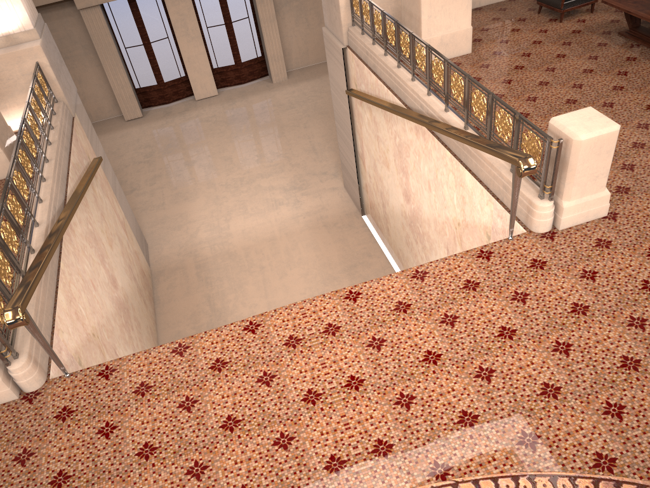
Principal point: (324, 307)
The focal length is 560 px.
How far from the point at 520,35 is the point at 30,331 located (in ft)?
23.2

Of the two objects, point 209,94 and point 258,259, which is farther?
point 209,94

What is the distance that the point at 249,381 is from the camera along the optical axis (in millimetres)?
3951

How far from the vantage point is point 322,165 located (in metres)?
11.6

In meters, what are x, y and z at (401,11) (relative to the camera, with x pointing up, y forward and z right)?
(3.93, 7.42, 1.02)

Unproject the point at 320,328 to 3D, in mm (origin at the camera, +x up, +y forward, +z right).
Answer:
(-150, 4220, -36)

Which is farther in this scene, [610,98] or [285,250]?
[285,250]

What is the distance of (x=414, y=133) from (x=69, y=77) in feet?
17.2

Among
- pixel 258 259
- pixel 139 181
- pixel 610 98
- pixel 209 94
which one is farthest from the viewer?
pixel 209 94

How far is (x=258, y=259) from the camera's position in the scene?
31.9ft

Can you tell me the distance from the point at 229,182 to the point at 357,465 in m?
9.32

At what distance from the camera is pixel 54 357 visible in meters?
4.07

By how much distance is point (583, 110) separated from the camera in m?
4.34

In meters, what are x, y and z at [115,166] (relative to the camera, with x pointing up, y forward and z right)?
(3.27, 12.93, -4.85)

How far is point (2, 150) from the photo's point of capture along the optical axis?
651 cm

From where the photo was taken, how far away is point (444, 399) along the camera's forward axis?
3.61 m

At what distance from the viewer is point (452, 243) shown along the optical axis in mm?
6403

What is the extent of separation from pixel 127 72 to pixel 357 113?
8.28m

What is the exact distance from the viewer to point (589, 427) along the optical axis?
10.9ft

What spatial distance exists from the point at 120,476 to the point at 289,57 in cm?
1410

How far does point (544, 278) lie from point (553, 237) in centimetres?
50

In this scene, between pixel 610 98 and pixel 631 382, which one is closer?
pixel 631 382

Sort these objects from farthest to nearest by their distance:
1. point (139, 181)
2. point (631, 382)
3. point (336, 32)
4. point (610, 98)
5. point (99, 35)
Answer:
point (99, 35) → point (139, 181) → point (336, 32) → point (610, 98) → point (631, 382)
